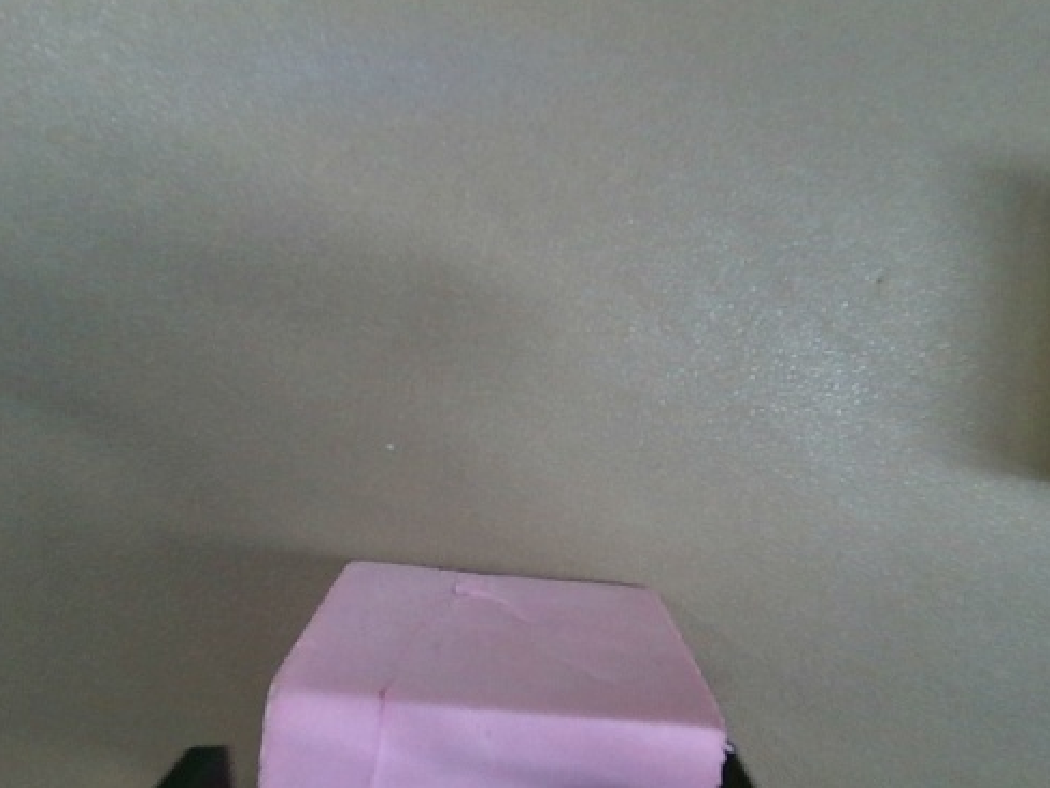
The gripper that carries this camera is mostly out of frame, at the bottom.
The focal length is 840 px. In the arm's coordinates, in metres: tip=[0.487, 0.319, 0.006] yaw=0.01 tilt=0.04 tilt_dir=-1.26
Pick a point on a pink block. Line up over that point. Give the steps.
Pink block: pixel (485, 786)
Going straight down, the gripper lands at: (462, 758)
Offset right in the picture ≈ 0.005 m
Offset up in the picture ≈ 0.025 m, after correcting for the viewing angle (in raw pixels, the point is below the landing spot)
Picture right, in the arm's axes = (cos(yaw), sin(yaw)) = (cos(0.01), sin(0.01)) = (1.000, 0.010)
Picture up, in the arm's axes = (-sin(yaw), cos(yaw)) = (-0.010, 1.000)
Move = offset right · picture right + offset up · picture up = 0.005 · (1.000, 0.010) + 0.025 · (-0.010, 1.000) = (0.005, 0.025) m
Target = tip + move = (0.487, 0.319) + (0.005, 0.025) = (0.492, 0.344) m
Length of the move = √(0.005² + 0.025²) = 0.025 m
Lined up already (within 0.02 m)? 0.025 ≥ 0.02, so no
